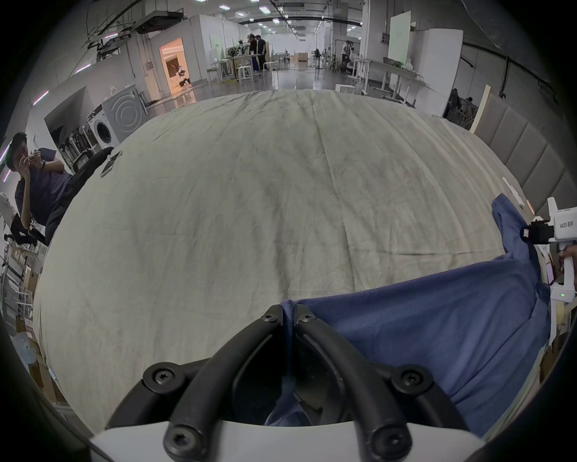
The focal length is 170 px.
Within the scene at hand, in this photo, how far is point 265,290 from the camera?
151 millimetres

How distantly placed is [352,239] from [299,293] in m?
0.081

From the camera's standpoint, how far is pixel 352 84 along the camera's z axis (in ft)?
9.639

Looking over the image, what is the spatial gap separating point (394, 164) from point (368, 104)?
0.419 m

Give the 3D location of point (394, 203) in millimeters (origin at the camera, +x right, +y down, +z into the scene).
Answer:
(144, -37, 205)

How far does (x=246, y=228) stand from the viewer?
18.8cm

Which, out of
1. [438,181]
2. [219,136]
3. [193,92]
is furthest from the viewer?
[193,92]

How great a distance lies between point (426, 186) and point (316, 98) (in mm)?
484

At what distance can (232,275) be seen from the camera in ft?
0.522

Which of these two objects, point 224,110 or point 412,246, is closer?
point 412,246

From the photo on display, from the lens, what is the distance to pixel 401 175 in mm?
239

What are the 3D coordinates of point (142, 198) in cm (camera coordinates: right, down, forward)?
(-25.9, -5.7, 23.3)

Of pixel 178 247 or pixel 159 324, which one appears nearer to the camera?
pixel 159 324

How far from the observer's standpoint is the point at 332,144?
287 mm

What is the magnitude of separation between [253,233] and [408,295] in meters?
0.168

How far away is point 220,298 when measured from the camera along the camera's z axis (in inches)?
5.76

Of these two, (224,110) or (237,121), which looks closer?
(237,121)

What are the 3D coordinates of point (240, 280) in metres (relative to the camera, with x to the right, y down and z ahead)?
(-0.045, 0.047, 0.156)

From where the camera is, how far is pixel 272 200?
8.27 inches

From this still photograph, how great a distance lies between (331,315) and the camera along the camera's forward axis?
124 millimetres

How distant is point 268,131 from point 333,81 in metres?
4.350

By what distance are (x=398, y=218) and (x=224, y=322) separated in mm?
225

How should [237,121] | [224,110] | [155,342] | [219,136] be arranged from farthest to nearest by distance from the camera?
[224,110] → [237,121] → [219,136] → [155,342]
